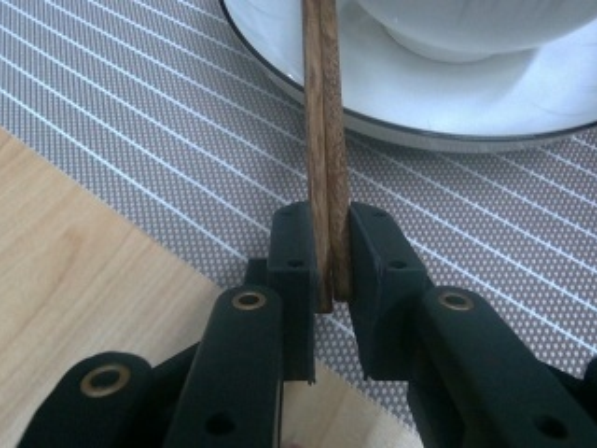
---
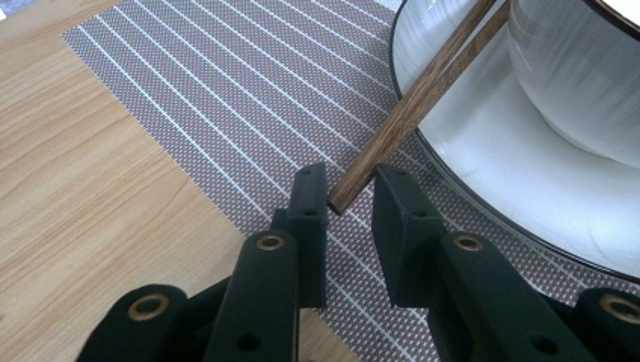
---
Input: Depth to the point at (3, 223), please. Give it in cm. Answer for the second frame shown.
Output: Roughly 14.6 centimetres.
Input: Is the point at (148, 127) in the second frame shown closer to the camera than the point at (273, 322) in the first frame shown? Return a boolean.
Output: False
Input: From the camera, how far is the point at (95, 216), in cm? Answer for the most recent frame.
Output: Roughly 14.5 centimetres.
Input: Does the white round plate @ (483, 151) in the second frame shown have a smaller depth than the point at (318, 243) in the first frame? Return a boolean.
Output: False
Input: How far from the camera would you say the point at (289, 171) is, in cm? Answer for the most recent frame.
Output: Roughly 14.9 centimetres.
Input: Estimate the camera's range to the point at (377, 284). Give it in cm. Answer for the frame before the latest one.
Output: Roughly 7.8 centimetres.
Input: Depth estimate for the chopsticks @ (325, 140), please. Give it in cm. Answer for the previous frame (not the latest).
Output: Roughly 10.4 centimetres.
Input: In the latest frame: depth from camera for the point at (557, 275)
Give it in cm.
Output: Roughly 12.2 centimetres.
